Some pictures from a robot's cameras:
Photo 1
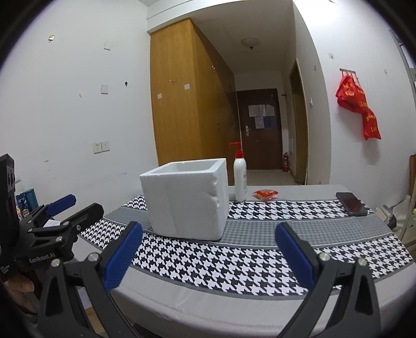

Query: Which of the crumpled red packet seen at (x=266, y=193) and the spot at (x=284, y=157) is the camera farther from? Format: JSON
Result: {"estimate": "spot at (x=284, y=157)"}
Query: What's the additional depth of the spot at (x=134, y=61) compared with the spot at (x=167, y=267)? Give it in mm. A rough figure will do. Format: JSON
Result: {"estimate_mm": 1005}
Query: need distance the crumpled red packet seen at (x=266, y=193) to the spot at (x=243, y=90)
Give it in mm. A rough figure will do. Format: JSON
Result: {"estimate_mm": 3724}
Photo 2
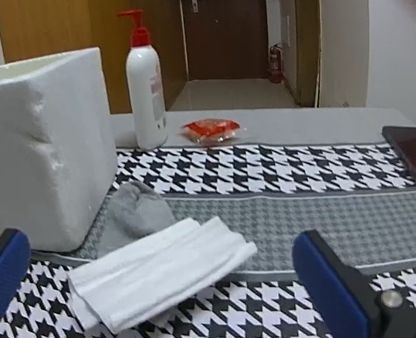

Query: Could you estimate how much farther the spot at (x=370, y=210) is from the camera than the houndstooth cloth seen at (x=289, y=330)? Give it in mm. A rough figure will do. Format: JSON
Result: {"estimate_mm": 102}
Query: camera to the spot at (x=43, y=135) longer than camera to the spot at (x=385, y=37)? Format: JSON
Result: {"estimate": false}
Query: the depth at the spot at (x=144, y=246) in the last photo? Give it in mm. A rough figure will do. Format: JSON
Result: {"estimate_mm": 242}
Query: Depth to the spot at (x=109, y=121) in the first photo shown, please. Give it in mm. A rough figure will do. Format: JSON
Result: {"estimate_mm": 1127}
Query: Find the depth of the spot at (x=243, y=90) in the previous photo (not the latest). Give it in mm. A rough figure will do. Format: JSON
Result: {"estimate_mm": 3448}
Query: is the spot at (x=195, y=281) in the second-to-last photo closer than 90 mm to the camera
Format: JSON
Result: {"estimate": false}
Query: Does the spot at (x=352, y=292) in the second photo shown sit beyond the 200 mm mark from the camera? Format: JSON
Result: {"estimate": false}
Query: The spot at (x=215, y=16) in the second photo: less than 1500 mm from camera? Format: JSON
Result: {"estimate": false}
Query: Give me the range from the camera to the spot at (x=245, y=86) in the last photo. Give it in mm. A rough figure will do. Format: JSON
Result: {"estimate_mm": 3492}
